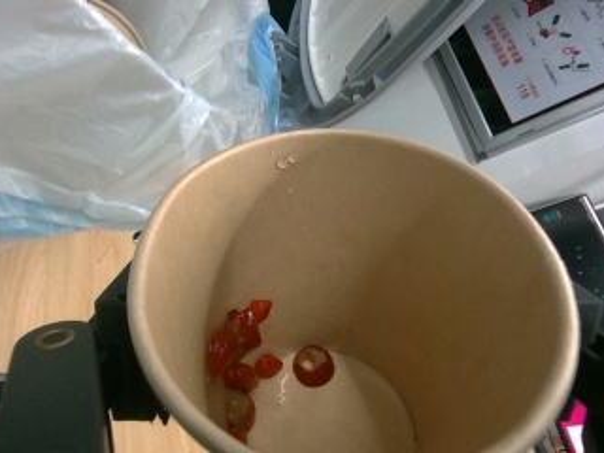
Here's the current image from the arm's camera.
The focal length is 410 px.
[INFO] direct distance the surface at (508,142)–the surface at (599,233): 581 mm
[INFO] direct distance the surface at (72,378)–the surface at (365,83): 139 mm
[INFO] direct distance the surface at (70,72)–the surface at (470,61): 1578 mm
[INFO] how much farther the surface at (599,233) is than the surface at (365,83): 1407 mm
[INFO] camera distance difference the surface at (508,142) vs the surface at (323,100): 1160 mm
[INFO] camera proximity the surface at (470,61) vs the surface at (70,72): The surface at (70,72)
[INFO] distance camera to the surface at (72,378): 57 mm
